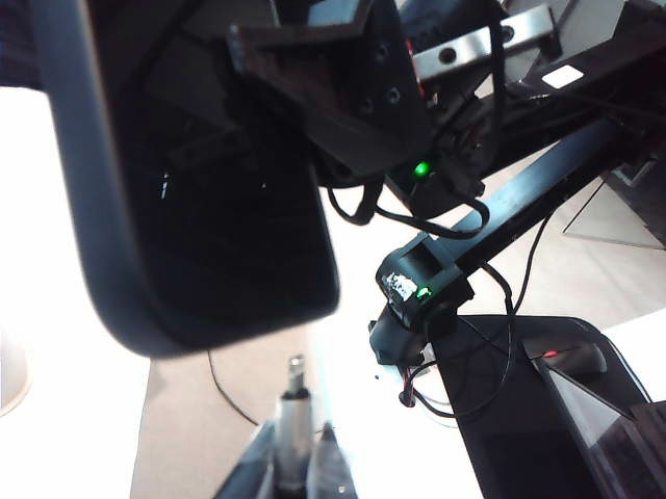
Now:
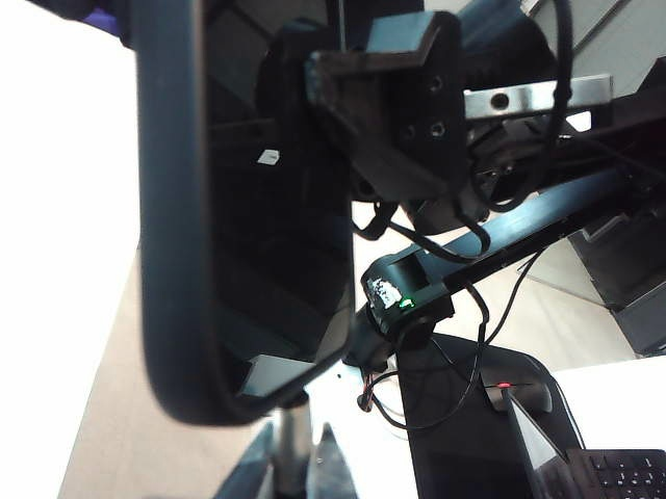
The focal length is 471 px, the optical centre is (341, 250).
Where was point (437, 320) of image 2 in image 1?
[459, 304]
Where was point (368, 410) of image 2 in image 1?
[412, 405]
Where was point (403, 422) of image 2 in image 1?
[449, 411]
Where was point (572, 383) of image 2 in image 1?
[627, 337]
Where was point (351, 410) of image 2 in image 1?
[395, 408]
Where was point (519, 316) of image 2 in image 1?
[575, 278]
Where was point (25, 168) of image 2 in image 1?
[44, 243]
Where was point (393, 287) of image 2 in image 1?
[408, 279]
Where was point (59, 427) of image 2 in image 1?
[112, 476]
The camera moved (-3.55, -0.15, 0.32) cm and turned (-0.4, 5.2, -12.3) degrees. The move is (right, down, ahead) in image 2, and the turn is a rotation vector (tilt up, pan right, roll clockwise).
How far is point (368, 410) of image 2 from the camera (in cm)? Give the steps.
In image 1: (412, 405)
Lens distortion: small
Corrected for the turn = (412, 405) rotated by (0.4, -5.2, 12.3) degrees = (335, 407)
Shift in x = 335 - 368 = -33 px
Pixels from centre = 335 - 341 = -6 px
Depth = (focal length * move right - pixels from centre * move ahead) / shift = (471 * (-3.55) - (-6) * 0.32) / (-33) = (-1672.05 - (-1.92)) / (-33) = -1670.13 / (-33) = 50.6 cm
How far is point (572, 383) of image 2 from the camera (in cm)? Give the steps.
In image 1: (627, 337)
Lens distortion: small
Corrected for the turn = (627, 337) rotated by (0.4, -5.2, 12.3) degrees = (548, 381)
Shift in x = 548 - 572 = -24 px
Pixels from centre = 548 - 341 = 207 px
Depth = (focal length * move right - pixels from centre * move ahead) / shift = (471 * (-3.55) - 207 * 0.32) / (-24) = (-1672.05 - 66.24) / (-24) = -1738.29 / (-24) = 72.4 cm
